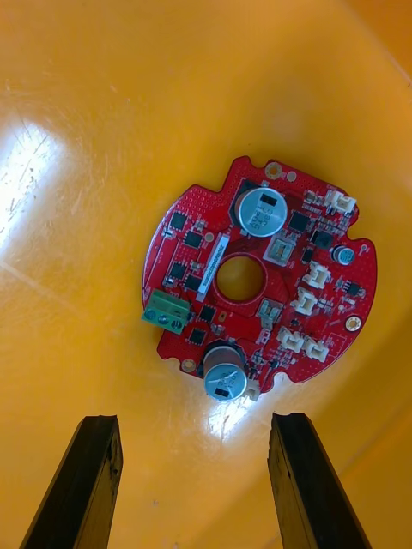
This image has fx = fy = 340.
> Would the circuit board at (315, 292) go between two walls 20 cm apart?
yes
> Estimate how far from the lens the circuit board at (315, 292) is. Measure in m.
0.131 m
